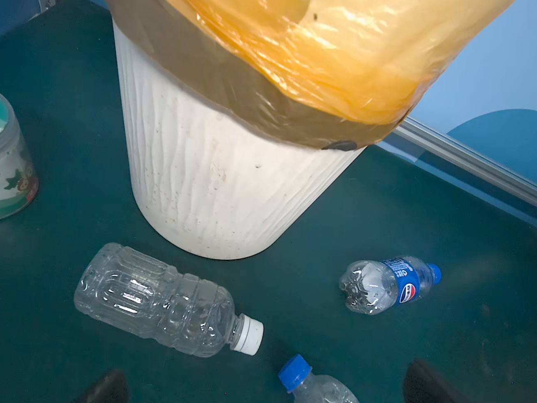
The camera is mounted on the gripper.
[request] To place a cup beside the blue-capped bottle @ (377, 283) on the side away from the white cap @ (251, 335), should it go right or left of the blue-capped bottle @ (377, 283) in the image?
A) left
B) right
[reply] B
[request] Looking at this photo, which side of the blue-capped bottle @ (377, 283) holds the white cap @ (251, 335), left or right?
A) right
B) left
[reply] B
